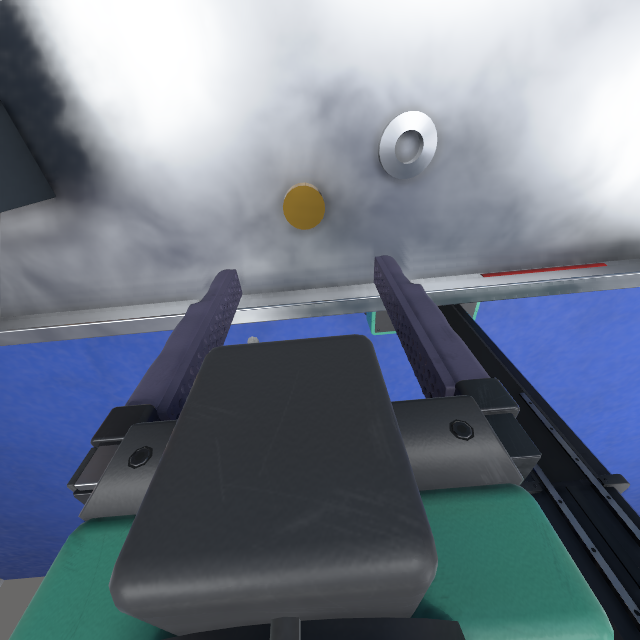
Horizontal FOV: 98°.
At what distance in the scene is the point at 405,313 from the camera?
112mm

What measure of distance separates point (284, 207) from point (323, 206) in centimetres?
2.6

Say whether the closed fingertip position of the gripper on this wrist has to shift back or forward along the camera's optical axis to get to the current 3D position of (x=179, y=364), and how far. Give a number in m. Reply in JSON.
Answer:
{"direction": "back", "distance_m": 0.070}

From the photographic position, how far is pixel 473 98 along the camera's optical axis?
0.16 metres

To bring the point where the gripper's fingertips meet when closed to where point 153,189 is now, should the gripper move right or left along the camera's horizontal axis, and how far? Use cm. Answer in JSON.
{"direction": "left", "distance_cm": 10.2}

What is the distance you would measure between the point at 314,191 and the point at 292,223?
0.03 metres

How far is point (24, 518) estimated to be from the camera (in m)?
2.31

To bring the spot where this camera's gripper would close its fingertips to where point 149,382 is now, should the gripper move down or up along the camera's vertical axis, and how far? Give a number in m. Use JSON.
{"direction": "down", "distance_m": 0.047}

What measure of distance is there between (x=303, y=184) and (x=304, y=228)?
0.090ft

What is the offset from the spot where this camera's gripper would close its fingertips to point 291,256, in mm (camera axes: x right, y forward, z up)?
(-14, 47, 22)

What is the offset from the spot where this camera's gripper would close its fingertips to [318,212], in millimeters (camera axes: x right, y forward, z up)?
(7, 18, 45)

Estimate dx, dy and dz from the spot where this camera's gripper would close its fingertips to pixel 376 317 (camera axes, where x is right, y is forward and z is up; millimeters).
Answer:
(215, 844, -18)

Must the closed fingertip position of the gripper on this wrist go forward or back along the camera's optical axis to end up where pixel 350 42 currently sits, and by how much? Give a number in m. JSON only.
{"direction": "back", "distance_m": 0.019}

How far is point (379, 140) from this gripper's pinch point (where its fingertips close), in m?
0.10

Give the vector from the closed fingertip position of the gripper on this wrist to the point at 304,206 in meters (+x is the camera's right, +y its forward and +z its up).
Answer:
(-0.002, 0.016, 0.048)

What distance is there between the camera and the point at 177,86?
15.4 cm

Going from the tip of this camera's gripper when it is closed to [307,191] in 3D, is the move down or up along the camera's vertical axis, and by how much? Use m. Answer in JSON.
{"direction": "up", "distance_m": 0.056}

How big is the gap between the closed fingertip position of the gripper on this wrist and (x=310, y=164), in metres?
0.07

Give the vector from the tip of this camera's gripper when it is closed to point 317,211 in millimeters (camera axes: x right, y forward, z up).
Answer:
(6, 18, 46)

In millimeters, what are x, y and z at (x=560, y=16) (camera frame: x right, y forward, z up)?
(127, 145, 160)
